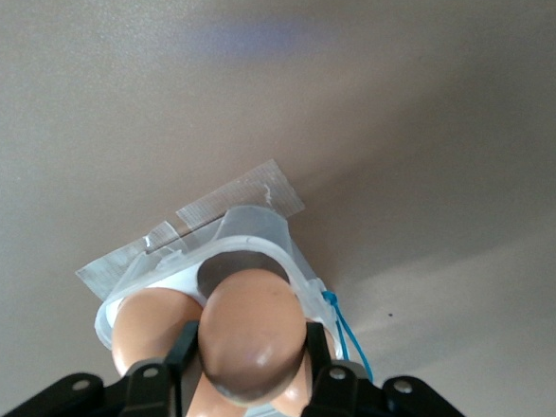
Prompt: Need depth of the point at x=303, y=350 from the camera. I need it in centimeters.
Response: 13.9 cm

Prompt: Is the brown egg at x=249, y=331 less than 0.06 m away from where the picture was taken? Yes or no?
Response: no

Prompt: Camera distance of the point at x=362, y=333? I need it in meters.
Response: 0.226 m

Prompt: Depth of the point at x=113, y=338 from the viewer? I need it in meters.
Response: 0.164 m

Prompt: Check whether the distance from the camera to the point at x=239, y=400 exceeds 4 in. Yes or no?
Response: yes

